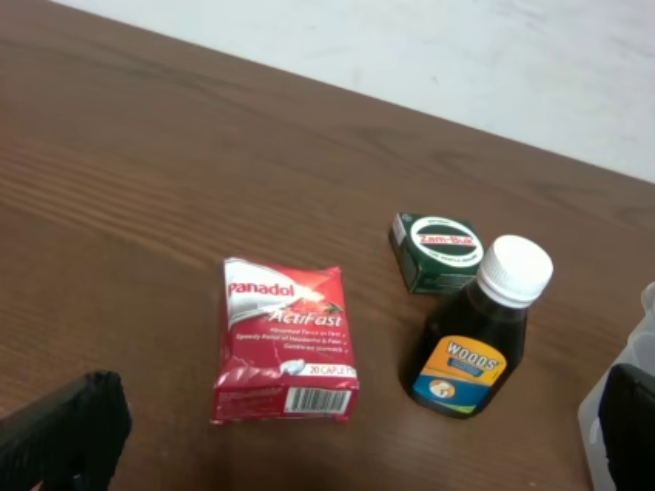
Teleop here, how wide is the red Panadol ActiFast pack so I can set the jaws? Reply in plain English.
Approximately 65 mm.
Would you say the small green box or the red Panadol ActiFast pack is farther from the camera? Reply in plain English.
The small green box is the farther one.
how far is the white cap seen at (517, 270) from the small green box seen at (438, 248) in real life
Reply in plain English.
Roughly 137 mm.
